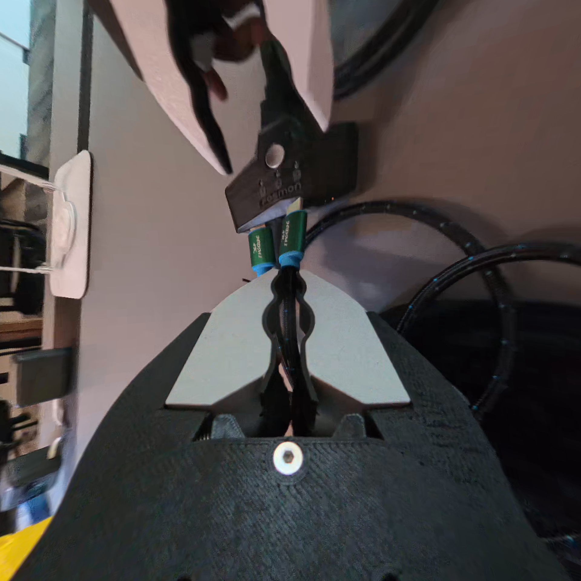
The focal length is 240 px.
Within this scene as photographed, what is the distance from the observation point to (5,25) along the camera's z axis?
3.03m

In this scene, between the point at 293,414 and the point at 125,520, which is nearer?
the point at 125,520

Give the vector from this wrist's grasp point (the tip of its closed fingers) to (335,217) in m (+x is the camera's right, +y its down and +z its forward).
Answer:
(0.028, -0.034, 0.002)

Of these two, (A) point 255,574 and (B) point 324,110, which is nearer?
(A) point 255,574

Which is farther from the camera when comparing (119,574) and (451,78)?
(451,78)

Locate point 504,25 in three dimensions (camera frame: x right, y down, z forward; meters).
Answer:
(0.098, -0.122, 0.112)

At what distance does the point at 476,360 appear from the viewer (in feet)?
0.32

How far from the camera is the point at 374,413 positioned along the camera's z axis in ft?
0.20

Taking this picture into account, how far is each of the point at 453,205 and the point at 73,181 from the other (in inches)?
20.62

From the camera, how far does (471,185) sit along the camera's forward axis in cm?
11.8

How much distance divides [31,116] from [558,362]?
5122 millimetres

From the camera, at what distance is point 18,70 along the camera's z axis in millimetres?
3133

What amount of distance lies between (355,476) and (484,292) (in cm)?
10.8

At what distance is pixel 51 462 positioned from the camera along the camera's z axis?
0.40 meters

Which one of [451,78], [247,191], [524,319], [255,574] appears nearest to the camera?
[255,574]

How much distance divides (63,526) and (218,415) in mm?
31

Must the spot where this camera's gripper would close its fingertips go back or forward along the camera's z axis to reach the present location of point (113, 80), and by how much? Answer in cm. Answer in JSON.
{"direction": "forward", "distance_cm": 19.0}

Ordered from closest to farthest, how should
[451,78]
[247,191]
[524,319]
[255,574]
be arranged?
[255,574]
[524,319]
[451,78]
[247,191]

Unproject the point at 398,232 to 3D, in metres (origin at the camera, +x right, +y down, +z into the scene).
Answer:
(0.059, -0.032, 0.135)

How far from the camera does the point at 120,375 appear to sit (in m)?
0.30

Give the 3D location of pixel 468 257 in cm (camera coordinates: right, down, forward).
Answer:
(7.3, -1.4, 9.9)

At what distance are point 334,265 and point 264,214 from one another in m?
0.06

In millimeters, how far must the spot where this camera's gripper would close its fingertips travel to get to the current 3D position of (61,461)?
554

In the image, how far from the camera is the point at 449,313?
108mm

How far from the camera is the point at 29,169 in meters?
1.43

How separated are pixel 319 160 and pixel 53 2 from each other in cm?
486.4

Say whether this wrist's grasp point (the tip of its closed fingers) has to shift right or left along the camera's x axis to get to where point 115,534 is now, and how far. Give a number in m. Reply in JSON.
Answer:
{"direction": "left", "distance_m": 0.028}
